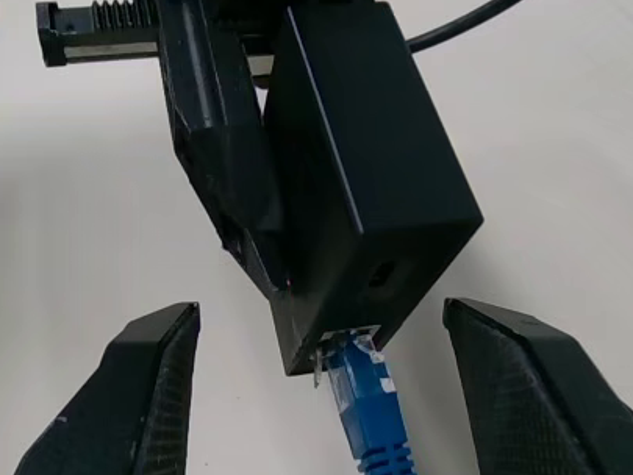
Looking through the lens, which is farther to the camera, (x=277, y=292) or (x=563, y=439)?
(x=277, y=292)

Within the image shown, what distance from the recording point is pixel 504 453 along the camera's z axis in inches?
3.23

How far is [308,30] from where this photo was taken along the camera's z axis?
10.6 cm

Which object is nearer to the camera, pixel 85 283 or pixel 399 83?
pixel 399 83

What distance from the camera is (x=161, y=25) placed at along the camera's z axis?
0.393ft

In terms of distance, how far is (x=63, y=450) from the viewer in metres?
0.061

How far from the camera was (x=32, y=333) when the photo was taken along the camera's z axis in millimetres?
260

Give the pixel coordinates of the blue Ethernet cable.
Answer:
(386, 460)

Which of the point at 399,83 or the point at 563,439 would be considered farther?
the point at 399,83

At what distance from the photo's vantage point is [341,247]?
0.305 feet

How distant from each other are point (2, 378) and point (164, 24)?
7.61 inches

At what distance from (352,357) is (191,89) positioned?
0.058 metres

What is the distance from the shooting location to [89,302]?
0.269 m

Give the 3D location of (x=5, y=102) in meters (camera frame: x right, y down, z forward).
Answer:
(-0.188, -0.082, 0.360)

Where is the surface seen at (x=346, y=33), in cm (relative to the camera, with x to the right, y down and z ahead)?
(0.5, -3.5, 10.7)

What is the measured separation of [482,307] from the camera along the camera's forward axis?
4.14 inches

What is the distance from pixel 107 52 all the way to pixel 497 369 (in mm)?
122

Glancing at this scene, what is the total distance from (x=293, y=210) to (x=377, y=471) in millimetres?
53

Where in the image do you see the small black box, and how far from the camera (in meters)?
[371,188], 0.090 meters
